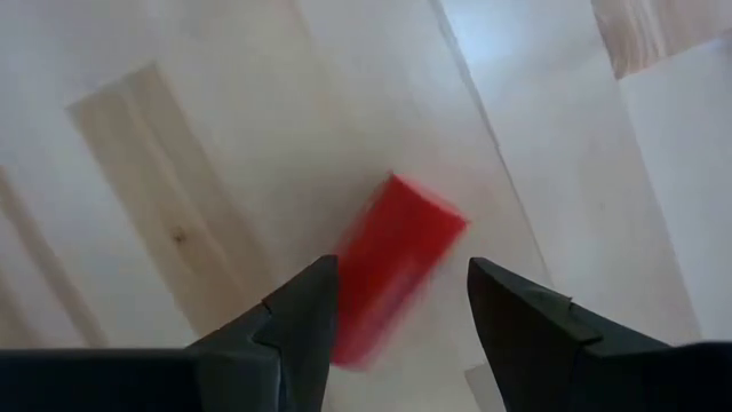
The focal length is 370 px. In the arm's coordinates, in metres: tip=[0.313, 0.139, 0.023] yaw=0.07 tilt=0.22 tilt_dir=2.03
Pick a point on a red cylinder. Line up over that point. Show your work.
Red cylinder: pixel (394, 280)
Spot straight below the gripper: (409, 267)
Error right in the image ≈ -0.004 m
Error up in the image ≈ -0.005 m
Image right, in the arm's axes = (cos(yaw), sin(yaw)) = (cos(0.07), sin(0.07)) = (0.998, 0.070)
Image up, in the arm's axes = (-sin(yaw), cos(yaw)) = (-0.070, 0.998)
Move = error right · image right + error up · image up = -0.004 · (0.998, 0.070) + (-0.005) · (-0.070, 0.998) = (-0.004, -0.005) m
Target = tip + move = (0.313, 0.139) + (-0.004, -0.005) = (0.309, 0.134) m
Distance to move = √((-0.004)² + (-0.005)²) = 0.006 m
Lined up to begin with (within 0.02 m)? 0.006 < 0.02, so yes
